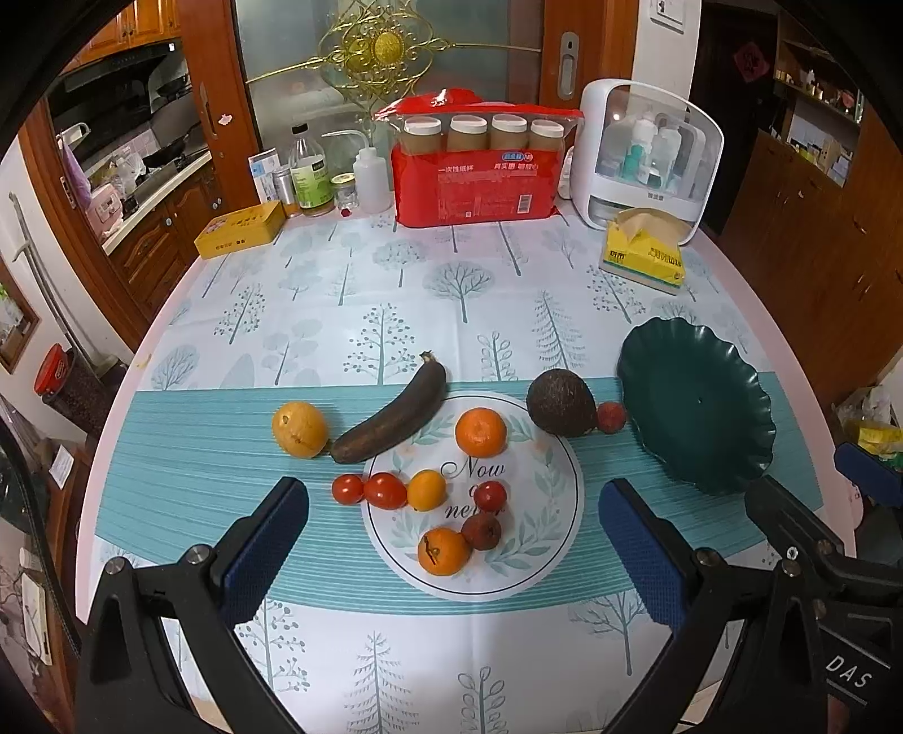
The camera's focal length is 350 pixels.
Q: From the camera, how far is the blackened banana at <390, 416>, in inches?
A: 12.2 in.
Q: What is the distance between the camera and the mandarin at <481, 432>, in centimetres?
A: 29.6 cm.
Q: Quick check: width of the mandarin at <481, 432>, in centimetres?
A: 4.6 cm.
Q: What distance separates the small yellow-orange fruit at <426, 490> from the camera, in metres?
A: 0.273 m.
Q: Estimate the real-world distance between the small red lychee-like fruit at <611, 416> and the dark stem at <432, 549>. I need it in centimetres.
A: 20.5 cm.
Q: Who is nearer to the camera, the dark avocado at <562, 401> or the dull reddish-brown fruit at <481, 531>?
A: The dull reddish-brown fruit.
